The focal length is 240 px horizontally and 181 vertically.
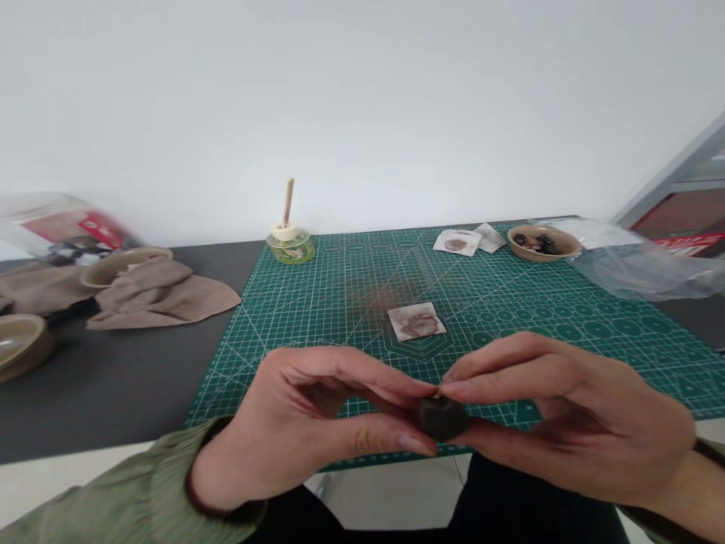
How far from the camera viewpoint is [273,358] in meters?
0.144

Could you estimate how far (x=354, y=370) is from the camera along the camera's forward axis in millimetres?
123

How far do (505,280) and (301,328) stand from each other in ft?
1.055

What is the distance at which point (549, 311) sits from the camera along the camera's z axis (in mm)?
306

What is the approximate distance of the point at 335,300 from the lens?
1.159 ft

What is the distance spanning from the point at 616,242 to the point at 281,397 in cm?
54.4

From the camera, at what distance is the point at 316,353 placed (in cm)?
13.6

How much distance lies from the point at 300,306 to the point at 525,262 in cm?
38.8

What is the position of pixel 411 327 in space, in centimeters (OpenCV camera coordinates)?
(6.5, 9.7, 30.2)

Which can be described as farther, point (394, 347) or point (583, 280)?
point (583, 280)

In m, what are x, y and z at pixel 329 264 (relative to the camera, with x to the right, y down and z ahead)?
(-0.057, -0.018, 0.422)

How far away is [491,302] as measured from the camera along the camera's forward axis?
0.326 metres

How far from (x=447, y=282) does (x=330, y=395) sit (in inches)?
10.73

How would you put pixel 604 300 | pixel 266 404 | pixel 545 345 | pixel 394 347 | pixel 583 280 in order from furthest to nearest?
1. pixel 583 280
2. pixel 604 300
3. pixel 394 347
4. pixel 266 404
5. pixel 545 345

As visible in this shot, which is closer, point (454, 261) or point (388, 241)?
point (454, 261)

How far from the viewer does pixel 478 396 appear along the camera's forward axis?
0.095 m

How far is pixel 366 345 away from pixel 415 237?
298 mm

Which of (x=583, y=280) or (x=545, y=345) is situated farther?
(x=583, y=280)

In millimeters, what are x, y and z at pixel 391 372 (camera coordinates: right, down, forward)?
(15, 67, 116)

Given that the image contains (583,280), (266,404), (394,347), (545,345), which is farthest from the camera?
(583,280)

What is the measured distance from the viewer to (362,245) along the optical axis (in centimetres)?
45.9

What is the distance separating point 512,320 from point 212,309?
42.0 centimetres

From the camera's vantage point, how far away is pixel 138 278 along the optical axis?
1.167 feet
